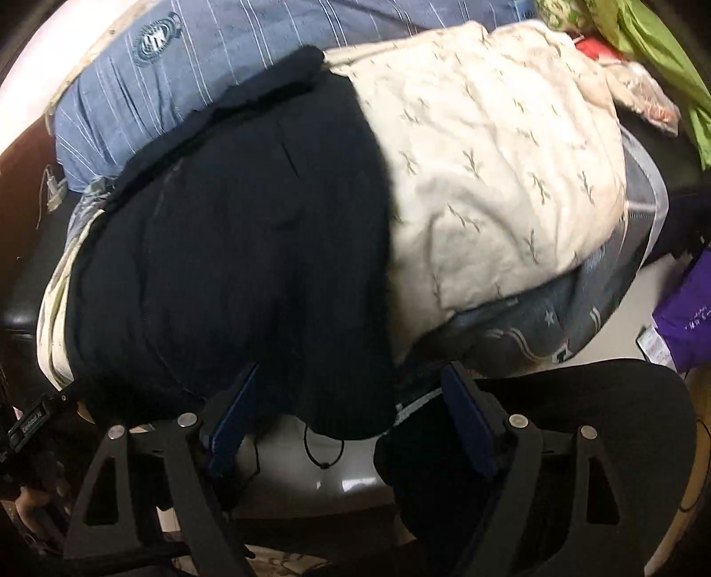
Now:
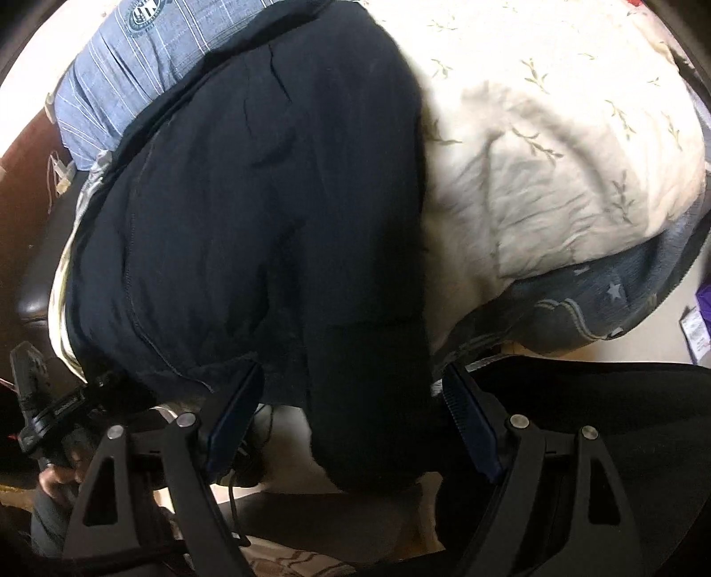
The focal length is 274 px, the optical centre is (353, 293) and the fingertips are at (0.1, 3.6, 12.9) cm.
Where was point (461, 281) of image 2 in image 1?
[413, 311]
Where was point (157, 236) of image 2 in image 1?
[179, 269]
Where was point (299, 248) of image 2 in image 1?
[303, 289]
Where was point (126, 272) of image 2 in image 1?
[144, 296]
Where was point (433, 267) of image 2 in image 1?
[393, 301]
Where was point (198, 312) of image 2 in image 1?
[216, 333]
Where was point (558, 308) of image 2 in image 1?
[504, 337]
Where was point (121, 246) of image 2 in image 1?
[138, 273]
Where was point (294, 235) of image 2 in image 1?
[297, 279]
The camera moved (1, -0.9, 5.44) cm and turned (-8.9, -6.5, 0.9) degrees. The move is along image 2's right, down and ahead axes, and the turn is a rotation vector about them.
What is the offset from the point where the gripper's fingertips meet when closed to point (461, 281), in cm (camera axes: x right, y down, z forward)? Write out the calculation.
In image 1: (413, 311)
Lens distortion: too large to triangulate
Depth by eye ~ 11.5 cm
Right of the camera ~ 4.8 cm
Down from the camera ~ -0.5 cm
From the fingertips = (right, down, depth) - fingertips = (4.8, -0.5, 11.5) - (0.1, 3.6, 12.9) = (4.7, -4.1, -1.4) cm
Between the fingers? no
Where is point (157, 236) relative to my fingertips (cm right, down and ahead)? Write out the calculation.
In image 1: (179, 269)
Lens distortion: too large to triangulate
Depth by eye ~ 14.5 cm
Right of the camera ~ -13.0 cm
Down from the camera ~ -3.8 cm
From the fingertips = (right, down, depth) - fingertips = (-13.0, -3.8, 14.5) - (0.1, 3.6, 12.9) = (-13.1, -7.4, 1.6) cm
Between the fingers? no
